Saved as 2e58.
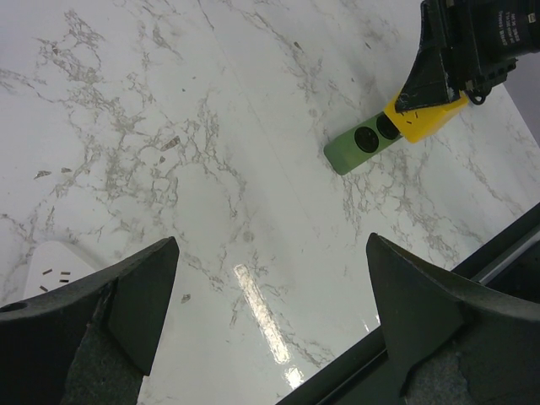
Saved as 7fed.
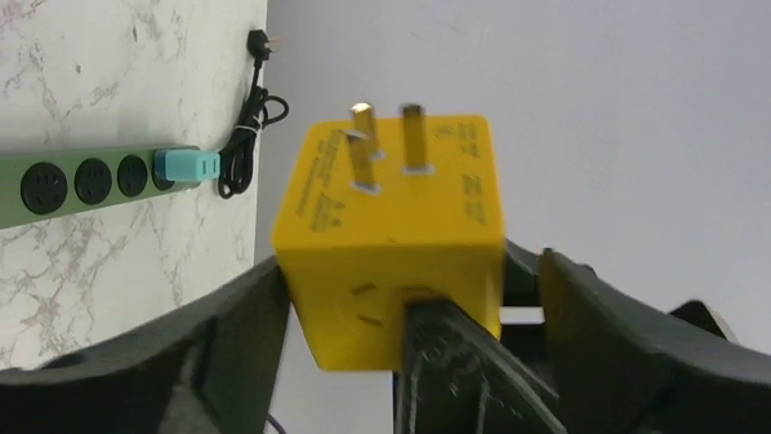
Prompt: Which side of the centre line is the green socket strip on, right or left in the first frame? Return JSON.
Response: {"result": "right"}

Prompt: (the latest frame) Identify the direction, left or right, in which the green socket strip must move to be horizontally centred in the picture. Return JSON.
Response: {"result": "right"}

